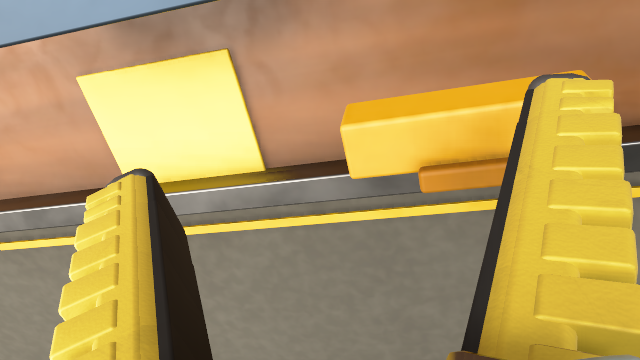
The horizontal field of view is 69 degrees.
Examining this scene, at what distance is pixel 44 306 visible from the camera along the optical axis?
1.844 m

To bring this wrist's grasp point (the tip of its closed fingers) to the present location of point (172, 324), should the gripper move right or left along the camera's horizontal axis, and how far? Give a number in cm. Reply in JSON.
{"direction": "left", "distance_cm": 3.2}

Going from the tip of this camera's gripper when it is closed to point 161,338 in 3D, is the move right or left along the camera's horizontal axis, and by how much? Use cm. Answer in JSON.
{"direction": "left", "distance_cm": 3.3}

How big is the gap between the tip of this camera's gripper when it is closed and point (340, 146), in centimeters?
16.6

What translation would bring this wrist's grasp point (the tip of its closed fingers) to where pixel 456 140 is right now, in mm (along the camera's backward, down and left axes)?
(-30, -10, -45)

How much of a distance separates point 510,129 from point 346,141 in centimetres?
5.9

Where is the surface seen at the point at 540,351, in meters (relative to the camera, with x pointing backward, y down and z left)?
(-0.059, 0.022, -0.028)

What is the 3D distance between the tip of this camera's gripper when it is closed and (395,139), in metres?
0.042

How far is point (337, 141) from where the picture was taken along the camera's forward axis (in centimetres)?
30.4

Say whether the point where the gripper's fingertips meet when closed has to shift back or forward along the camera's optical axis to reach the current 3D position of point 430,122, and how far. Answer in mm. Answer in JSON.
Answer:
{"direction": "forward", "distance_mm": 28}

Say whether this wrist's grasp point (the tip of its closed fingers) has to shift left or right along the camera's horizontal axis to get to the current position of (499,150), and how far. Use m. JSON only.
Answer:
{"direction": "right", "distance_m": 0.060}

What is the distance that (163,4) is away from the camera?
0.194 meters

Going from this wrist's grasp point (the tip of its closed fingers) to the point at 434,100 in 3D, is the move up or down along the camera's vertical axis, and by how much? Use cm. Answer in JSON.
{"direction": "up", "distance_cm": 2.6}

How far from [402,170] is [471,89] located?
0.040 m

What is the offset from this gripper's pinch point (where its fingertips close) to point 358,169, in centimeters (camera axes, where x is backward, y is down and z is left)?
(-4.3, 0.0, -1.0)

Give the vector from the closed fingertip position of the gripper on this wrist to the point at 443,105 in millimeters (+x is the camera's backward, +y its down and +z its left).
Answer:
(-31, -23, -40)

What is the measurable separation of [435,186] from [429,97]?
35 millimetres

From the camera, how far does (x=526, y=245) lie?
7.5 cm

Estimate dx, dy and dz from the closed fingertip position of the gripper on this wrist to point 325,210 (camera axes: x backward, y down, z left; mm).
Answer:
(-1243, 94, -11)

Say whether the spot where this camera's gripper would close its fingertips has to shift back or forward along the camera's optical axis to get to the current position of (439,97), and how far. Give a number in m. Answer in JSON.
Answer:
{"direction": "forward", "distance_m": 0.038}
